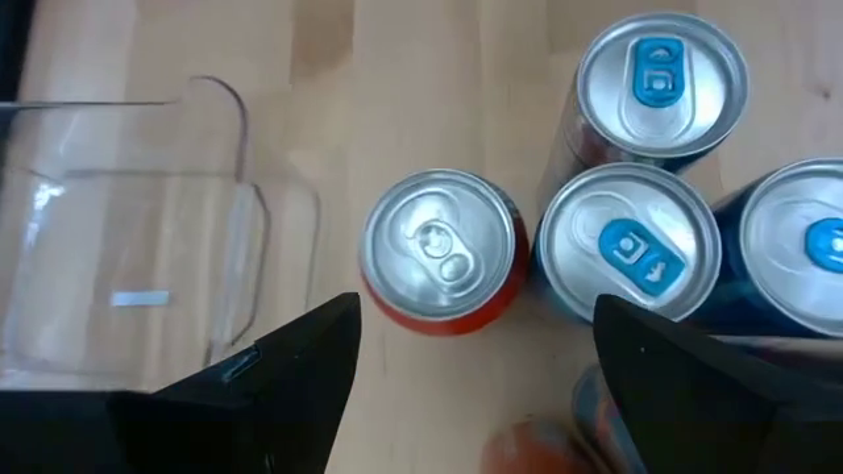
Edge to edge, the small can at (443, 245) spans 5.8 centimetres.
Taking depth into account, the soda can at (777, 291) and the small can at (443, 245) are 9.8 centimetres apart.
